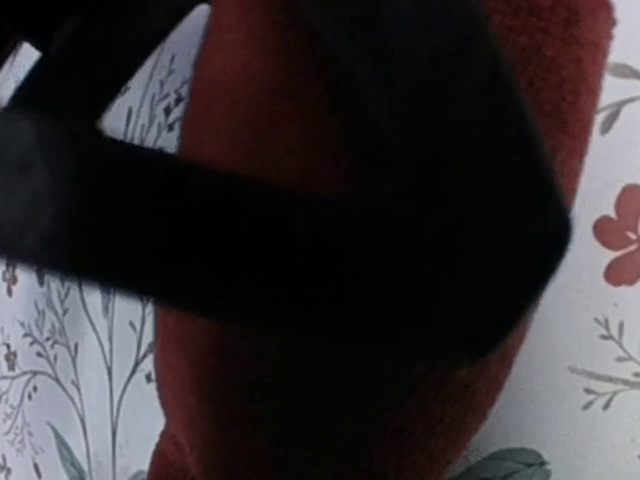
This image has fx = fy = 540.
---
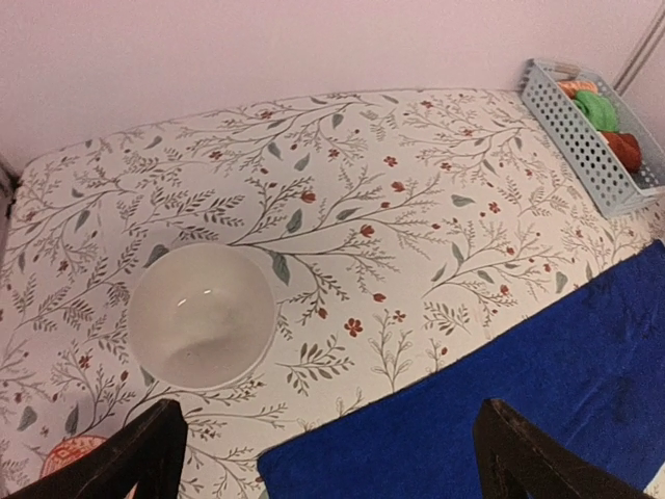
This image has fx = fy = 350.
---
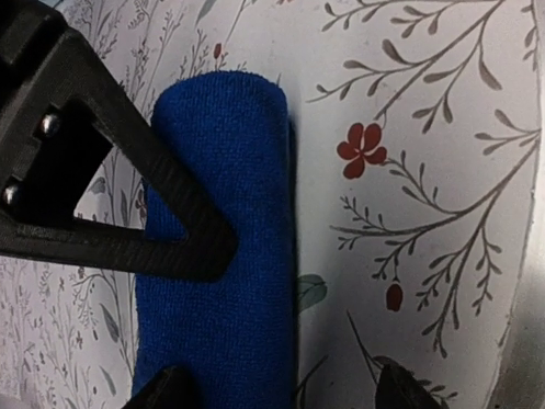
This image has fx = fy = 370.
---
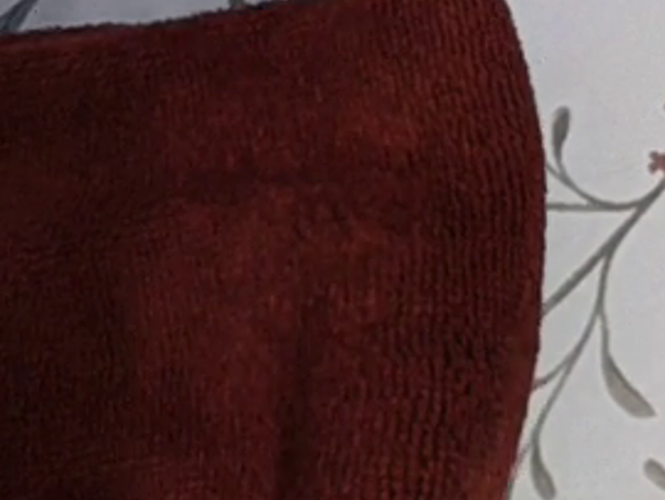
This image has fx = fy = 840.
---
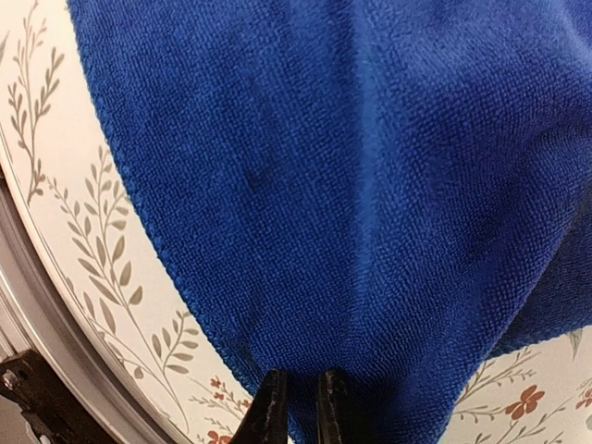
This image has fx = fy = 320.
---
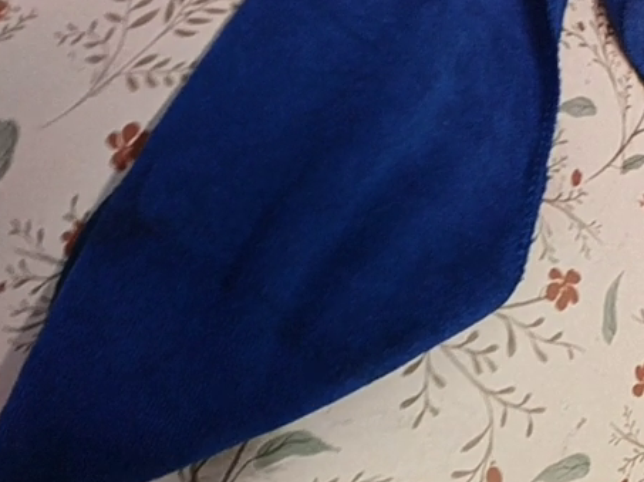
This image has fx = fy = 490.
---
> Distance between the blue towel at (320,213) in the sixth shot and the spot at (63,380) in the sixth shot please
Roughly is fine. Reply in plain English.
About 10 centimeters apart.
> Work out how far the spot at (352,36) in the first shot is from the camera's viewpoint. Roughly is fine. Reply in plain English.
The depth is 3 centimeters.
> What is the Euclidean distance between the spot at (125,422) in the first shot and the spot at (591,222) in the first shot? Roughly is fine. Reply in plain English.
Around 14 centimeters.
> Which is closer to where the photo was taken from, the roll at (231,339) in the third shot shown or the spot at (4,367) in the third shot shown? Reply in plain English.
The roll at (231,339) in the third shot shown sits closer.
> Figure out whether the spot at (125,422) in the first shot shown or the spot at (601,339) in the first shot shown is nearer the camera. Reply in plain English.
The spot at (601,339) in the first shot shown, by the look of it.
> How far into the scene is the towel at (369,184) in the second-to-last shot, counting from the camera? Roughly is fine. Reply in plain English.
About 8 centimeters from the camera.
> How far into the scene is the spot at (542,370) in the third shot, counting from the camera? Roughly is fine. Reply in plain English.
About 8 centimeters.
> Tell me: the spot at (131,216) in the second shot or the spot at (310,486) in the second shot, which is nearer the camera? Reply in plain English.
Looks like the spot at (310,486) in the second shot.
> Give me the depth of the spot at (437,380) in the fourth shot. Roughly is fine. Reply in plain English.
It's 10 centimeters away.
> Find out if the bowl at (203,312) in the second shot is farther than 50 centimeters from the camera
No.
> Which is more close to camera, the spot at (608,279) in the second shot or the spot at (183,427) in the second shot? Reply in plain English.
The spot at (183,427) in the second shot.
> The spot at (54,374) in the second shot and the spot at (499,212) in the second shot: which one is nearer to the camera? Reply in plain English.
the spot at (54,374) in the second shot
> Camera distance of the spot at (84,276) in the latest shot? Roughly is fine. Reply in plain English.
Looks like 14 centimeters.
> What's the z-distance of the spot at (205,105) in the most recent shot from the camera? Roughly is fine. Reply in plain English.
The spot at (205,105) in the most recent shot sits about 16 centimeters away.
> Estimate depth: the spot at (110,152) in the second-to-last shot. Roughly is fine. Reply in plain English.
The spot at (110,152) in the second-to-last shot sits about 8 centimeters away.
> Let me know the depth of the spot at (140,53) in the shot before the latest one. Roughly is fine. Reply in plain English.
The camera is 7 centimeters from the spot at (140,53) in the shot before the latest one.
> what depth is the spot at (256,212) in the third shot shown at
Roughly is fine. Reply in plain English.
11 centimeters.
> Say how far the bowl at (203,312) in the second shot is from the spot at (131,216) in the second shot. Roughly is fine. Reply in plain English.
Straight line: 15 centimeters.
